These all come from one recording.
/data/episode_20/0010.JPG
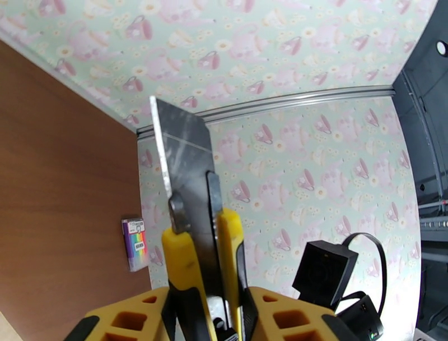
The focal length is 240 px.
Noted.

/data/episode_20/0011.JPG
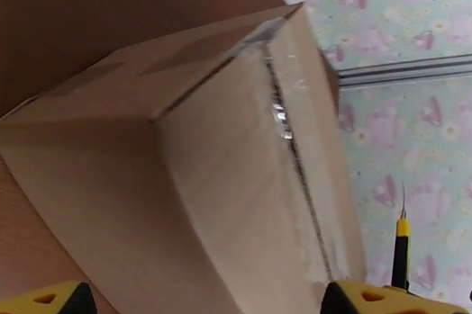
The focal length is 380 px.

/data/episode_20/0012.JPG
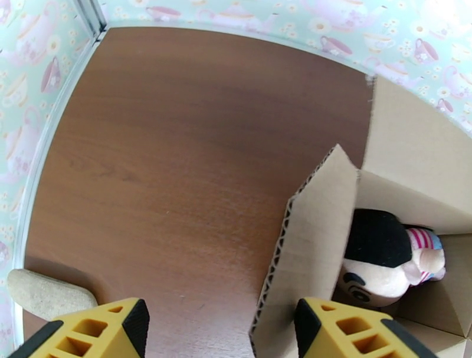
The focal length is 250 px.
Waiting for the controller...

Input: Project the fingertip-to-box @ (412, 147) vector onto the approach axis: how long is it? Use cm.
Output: 8.0 cm
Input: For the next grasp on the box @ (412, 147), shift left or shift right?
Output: right
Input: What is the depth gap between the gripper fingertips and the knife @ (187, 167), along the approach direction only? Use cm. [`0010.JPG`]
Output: 1.3 cm
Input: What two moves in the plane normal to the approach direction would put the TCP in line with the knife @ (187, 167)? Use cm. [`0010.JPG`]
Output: left by 1.1 cm and up by 5.1 cm
